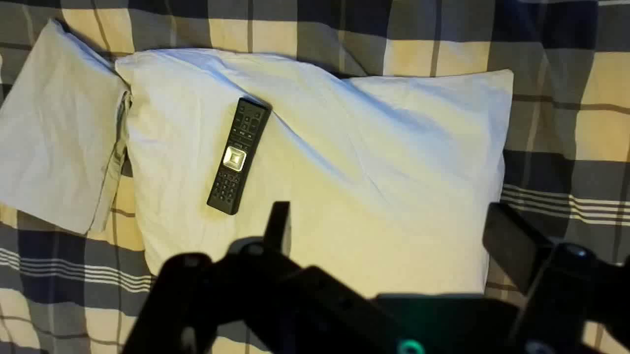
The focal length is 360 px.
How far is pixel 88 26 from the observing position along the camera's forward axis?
2.197ft

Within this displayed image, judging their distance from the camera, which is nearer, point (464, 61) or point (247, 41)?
point (464, 61)

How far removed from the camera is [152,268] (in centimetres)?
69.0

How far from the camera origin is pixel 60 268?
787 mm

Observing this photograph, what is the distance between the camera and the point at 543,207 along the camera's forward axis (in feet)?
1.737

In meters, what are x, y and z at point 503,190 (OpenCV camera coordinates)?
(0.276, 0.018, 0.540)

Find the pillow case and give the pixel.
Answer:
(53, 128)

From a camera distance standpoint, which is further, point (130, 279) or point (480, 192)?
point (130, 279)

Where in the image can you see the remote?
(238, 157)

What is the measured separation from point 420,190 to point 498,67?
20.7 cm

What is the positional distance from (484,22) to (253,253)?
1.733ft

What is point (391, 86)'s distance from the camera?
54.2 centimetres

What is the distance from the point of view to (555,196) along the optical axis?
0.524 metres

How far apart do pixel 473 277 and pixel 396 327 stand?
51.1 cm

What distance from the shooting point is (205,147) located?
0.598m

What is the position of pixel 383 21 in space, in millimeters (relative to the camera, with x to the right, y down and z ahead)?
(97, -234, 540)

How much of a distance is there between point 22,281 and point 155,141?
52.3 cm

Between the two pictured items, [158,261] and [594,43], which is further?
[158,261]

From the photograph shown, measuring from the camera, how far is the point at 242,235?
59.5cm
